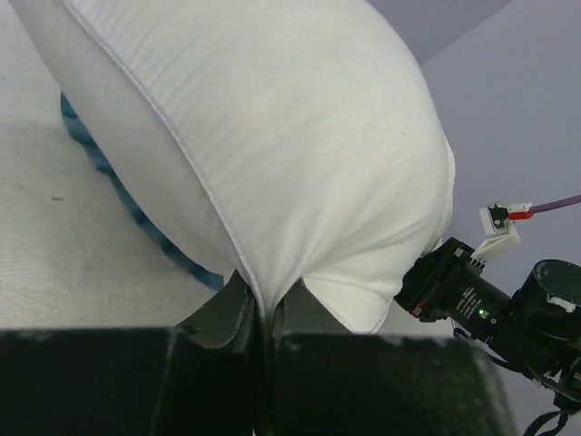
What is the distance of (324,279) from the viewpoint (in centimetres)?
13.2

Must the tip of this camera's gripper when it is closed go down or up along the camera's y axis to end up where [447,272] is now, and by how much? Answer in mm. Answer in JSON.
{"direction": "down", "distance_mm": 40}

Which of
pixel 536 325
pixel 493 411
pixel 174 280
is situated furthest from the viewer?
pixel 174 280

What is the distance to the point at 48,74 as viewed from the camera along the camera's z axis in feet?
1.402

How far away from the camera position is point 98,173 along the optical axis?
1.412ft

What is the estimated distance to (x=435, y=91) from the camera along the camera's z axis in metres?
0.878

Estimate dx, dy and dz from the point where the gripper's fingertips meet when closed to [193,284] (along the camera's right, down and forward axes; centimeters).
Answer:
(-11.8, 6.4, 31.4)

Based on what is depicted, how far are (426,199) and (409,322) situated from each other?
23.36 inches

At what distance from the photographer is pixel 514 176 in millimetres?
733

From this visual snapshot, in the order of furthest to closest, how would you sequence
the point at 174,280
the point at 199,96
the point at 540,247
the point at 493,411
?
1. the point at 540,247
2. the point at 174,280
3. the point at 199,96
4. the point at 493,411

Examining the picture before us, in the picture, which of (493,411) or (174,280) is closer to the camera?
(493,411)

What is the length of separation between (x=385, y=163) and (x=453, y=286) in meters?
0.306

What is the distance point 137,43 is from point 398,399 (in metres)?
0.143

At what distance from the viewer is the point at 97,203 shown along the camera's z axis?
1.381 ft

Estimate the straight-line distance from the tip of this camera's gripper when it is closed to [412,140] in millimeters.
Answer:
77

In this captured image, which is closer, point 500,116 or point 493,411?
point 493,411

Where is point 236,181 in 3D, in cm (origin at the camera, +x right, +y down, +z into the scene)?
(-1.8, -1.4, 12.2)

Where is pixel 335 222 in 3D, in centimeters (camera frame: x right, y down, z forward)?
(1.7, 0.0, 12.7)

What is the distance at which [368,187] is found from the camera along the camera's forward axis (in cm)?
13.7

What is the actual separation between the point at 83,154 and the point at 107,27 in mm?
347

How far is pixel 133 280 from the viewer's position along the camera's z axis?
422 mm

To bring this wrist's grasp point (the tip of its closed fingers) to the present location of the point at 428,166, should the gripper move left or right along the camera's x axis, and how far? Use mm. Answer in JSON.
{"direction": "right", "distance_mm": 67}

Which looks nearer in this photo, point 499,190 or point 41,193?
point 41,193

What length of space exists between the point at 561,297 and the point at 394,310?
1.248 ft

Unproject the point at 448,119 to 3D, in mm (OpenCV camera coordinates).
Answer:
(384, -246, 849)

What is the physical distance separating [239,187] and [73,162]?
1.256 feet

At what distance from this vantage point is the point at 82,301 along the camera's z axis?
15.19 inches
